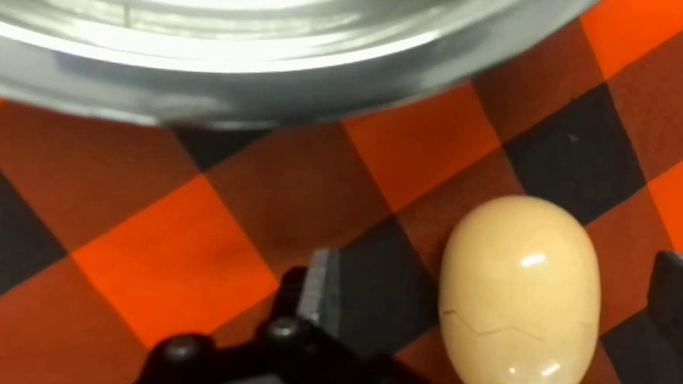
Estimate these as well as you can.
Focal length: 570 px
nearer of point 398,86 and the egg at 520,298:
point 398,86
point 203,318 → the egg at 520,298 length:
3.5 in
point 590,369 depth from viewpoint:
7.7 in
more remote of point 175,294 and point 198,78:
point 175,294
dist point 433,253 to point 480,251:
1.3 in
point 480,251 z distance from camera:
5.7 in
